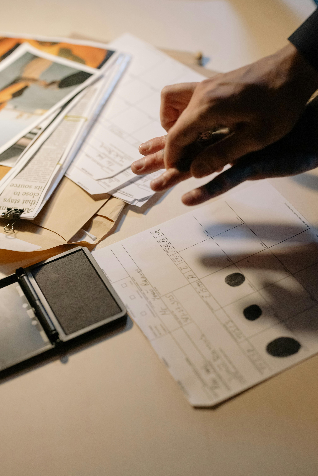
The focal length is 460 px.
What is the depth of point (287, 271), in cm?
41.2
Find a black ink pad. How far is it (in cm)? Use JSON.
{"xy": [75, 292], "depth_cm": 39.7}
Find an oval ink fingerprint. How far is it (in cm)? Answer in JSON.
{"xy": [283, 347], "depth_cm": 37.1}
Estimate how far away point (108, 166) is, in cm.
51.2
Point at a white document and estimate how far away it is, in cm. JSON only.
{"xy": [127, 118], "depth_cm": 56.5}
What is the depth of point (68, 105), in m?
0.568
